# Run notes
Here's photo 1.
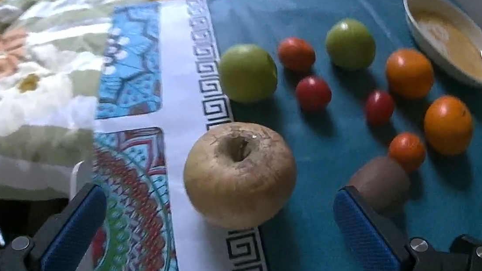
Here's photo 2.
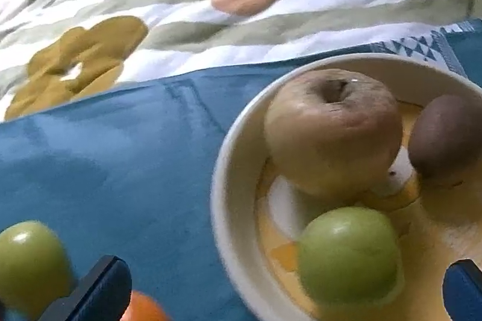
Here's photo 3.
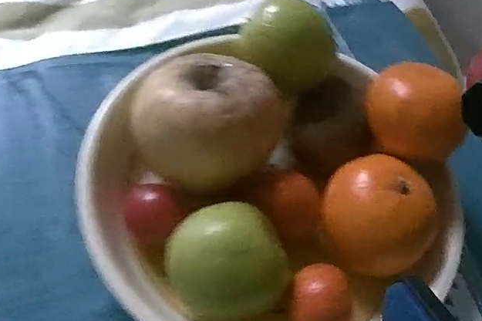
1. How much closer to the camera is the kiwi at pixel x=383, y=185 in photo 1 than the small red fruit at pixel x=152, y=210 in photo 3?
4.5 cm.
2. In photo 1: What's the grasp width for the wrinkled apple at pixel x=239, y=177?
Approximately 7.0 cm.
